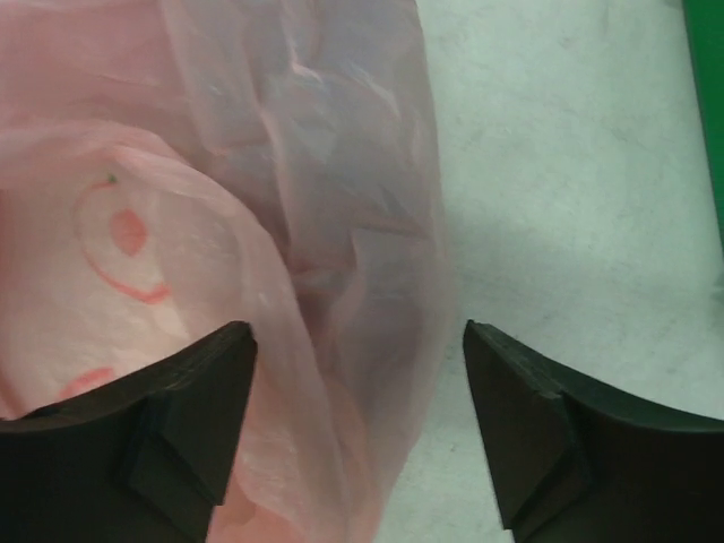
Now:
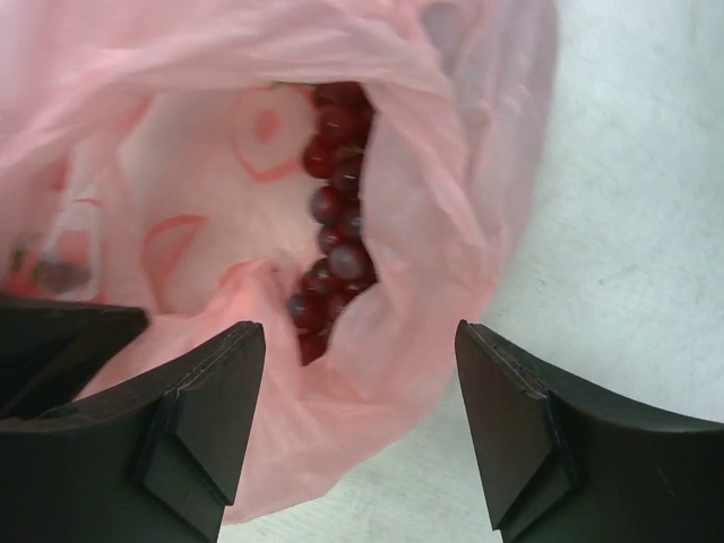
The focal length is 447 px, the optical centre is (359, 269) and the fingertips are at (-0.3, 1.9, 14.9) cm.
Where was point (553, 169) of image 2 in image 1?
[451, 212]
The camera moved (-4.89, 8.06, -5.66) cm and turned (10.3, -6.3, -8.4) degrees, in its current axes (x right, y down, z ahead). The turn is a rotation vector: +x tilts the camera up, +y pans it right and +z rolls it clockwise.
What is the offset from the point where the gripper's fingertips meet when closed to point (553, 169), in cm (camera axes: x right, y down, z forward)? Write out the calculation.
Same point in image 1: (451, 212)
Lens distortion: small
Without the rotation = (451, 212) rotated by (-10.3, 6.3, 8.4) degrees = (505, 310)
Parallax in y = 310 - 169 = 141 px
Pixels from centre = 310 - 269 = 41 px
Depth = (focal length * move down - pixels from centre * move ahead) / parallax = (447 * 8.06 - 41 * (-5.66)) / 141 = (3602.82 - (-232.06)) / 141 = 3834.88 / 141 = 27.2 cm
Right of the camera = (x - centre x) * depth / focal length = (553 - 359) * 27.2 / 447 = 11.8 cm
Down from the camera = (y - centre y) * depth / focal length = (169 - 269) * 27.2 / 447 = -6.1 cm
From the fingertips = (right, down, depth) - fingertips = (11.8, -6.1, 27.2) - (-0.3, 1.9, 14.9) = (12.1, -8.0, 12.3) cm
Between the fingers? no
